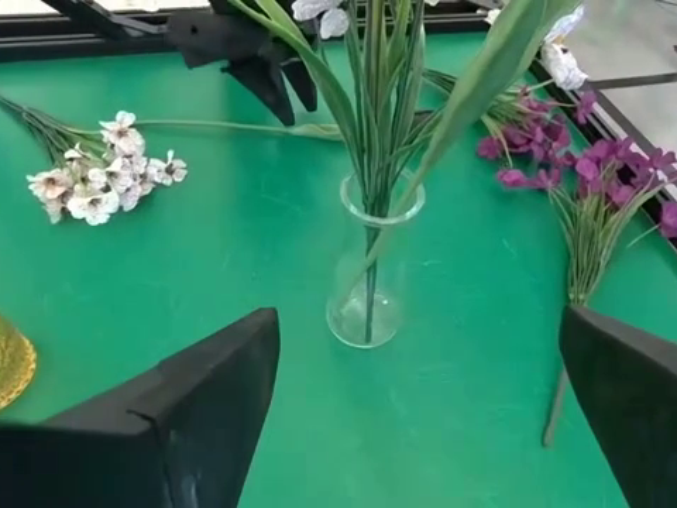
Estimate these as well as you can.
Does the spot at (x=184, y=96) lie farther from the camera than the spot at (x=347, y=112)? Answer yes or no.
yes
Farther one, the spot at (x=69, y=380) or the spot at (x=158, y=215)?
the spot at (x=158, y=215)
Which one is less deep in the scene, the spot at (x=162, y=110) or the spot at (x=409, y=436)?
the spot at (x=409, y=436)
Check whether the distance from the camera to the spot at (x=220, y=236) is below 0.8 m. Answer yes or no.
yes
